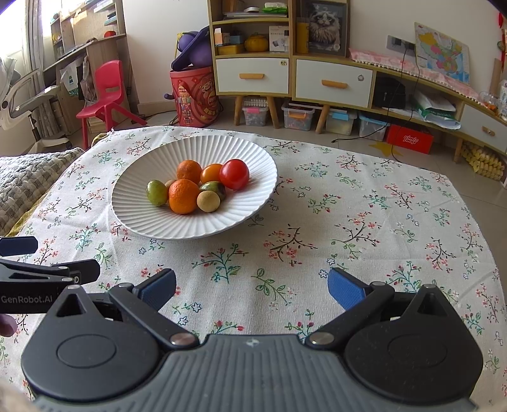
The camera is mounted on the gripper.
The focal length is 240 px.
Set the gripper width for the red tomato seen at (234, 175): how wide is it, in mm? The red tomato seen at (234, 175): about 36mm.
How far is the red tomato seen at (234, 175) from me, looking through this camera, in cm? Somewhere near 27.7cm.
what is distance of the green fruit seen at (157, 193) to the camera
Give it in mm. Its depth is about 268mm.
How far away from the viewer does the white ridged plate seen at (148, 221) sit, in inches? I'd estimate 9.6in.
